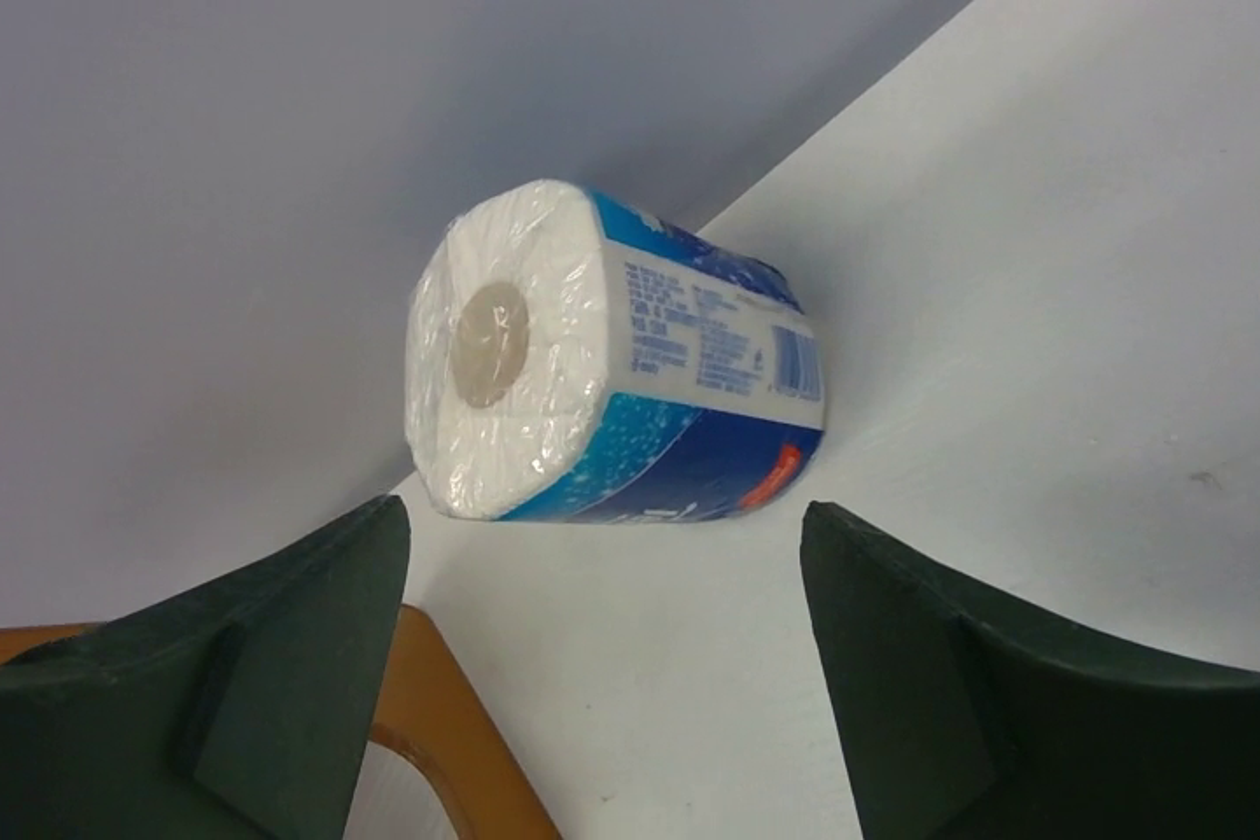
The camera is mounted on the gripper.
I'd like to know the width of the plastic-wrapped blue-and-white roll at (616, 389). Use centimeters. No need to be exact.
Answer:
about 10 cm
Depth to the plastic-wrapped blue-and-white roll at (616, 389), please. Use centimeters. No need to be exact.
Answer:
about 20 cm
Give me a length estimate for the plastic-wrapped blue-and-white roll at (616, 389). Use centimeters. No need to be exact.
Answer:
about 14 cm
